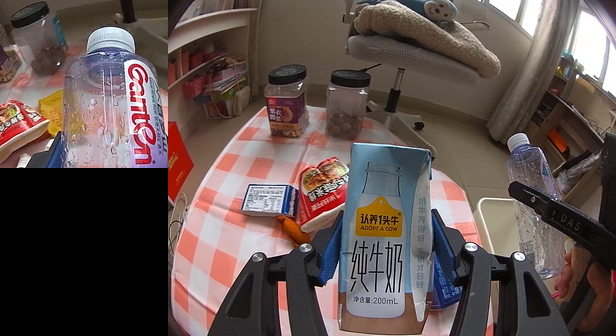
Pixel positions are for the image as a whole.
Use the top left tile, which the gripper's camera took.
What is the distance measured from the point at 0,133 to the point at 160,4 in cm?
117.9

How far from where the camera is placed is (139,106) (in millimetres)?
97

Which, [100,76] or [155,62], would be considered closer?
[100,76]

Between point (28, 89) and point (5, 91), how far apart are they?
0.077 meters

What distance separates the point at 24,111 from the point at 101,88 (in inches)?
10.64

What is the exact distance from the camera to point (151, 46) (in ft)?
2.373

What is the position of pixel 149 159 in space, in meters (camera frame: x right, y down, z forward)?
(0.030, 0.036, 0.085)

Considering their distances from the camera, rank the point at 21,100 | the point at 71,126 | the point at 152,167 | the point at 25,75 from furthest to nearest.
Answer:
the point at 25,75 → the point at 21,100 → the point at 71,126 → the point at 152,167

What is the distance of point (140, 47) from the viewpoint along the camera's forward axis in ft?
2.874

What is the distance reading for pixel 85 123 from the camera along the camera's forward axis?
3.95 inches

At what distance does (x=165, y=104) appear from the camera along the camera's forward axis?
1.063 ft

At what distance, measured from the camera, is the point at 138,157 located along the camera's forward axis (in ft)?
0.280

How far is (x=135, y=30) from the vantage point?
74.1 cm

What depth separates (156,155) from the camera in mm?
87

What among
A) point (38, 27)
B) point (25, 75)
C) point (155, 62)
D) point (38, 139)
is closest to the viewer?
point (38, 139)

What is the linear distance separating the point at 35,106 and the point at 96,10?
101.7cm

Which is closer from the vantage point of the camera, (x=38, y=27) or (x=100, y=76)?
(x=100, y=76)

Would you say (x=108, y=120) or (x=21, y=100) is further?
(x=21, y=100)

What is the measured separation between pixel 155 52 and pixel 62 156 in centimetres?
81.1

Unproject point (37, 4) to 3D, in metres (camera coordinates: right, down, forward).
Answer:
(-0.114, -0.186, 0.430)

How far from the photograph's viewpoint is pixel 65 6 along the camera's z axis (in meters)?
1.267

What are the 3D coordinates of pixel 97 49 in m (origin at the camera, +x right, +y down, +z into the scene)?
(0.009, -0.023, 0.131)

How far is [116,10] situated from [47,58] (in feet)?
3.017
